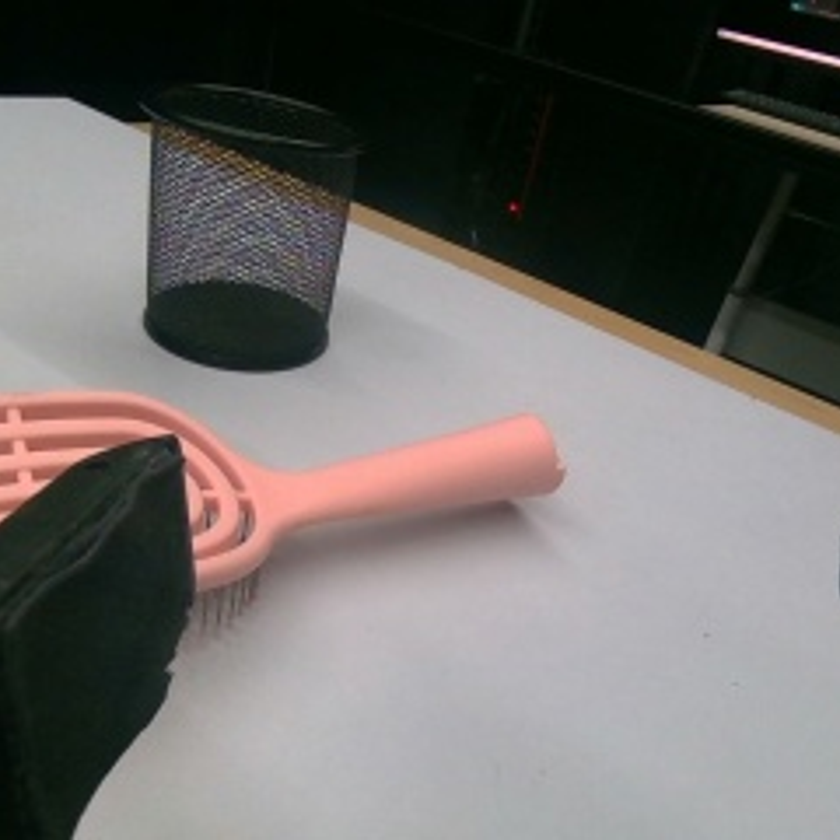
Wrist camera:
> Any idea how wide the cup @ [257, 152] is? Use centimetres. Digits only.
7.7
> Next: overall length of the cup @ [257, 152]. Use centimetres. Digits only.
12.5
